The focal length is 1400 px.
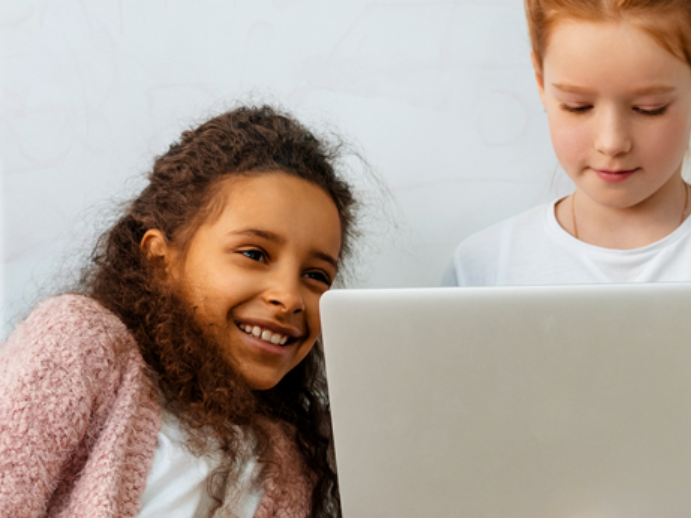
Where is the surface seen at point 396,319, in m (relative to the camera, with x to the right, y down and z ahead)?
(0.04, 0.04, 0.99)

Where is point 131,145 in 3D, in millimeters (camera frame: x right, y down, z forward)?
(-287, -151, 1855)

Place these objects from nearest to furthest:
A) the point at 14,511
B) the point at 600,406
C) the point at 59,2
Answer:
the point at 600,406, the point at 14,511, the point at 59,2

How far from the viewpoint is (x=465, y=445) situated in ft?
3.27

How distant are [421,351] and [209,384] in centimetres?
38

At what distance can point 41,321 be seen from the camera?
1275mm

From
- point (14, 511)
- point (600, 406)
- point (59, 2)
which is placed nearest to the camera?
point (600, 406)

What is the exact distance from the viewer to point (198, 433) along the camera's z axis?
1.31m

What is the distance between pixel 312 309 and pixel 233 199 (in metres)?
0.13

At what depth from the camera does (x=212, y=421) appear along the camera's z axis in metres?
1.31

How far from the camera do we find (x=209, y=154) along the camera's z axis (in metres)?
1.41

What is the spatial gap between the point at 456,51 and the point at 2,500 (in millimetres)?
962

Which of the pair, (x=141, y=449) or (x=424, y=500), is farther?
(x=141, y=449)

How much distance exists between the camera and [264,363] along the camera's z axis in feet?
4.41

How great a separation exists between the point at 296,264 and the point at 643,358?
45cm

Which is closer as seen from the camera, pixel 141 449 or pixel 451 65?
pixel 141 449

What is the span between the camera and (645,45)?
4.80 feet

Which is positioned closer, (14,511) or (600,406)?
(600,406)

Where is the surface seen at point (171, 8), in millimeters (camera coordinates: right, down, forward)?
(-232, -333, 1853)

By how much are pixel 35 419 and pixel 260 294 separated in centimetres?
25

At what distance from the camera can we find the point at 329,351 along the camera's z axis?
1.02 m

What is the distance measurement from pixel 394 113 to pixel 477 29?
0.52 ft

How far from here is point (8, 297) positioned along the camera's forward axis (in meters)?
1.85
